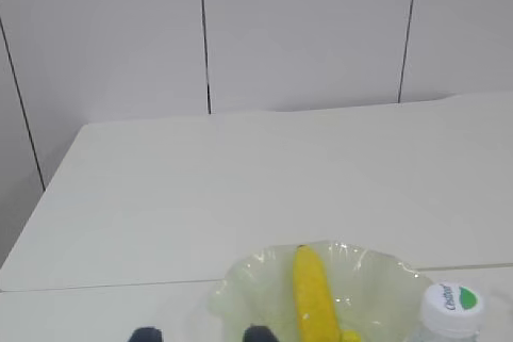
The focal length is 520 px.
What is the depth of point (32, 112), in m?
1.148
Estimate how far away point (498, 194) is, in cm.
74.8
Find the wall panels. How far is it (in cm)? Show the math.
Position in the image: (116, 62)
Endpoints: (19, 86), (202, 40)
Apparent span = sqrt((202 - 19)^2 + (86 - 40)^2) = 189 px
Actual span ≈ 39.8 cm
Depth = focal length * actual span / apparent span = 520 * 39.8 / 189 = 109.5 cm
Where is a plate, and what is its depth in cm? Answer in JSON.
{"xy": [249, 292], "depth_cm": 55.3}
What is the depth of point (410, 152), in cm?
88.9
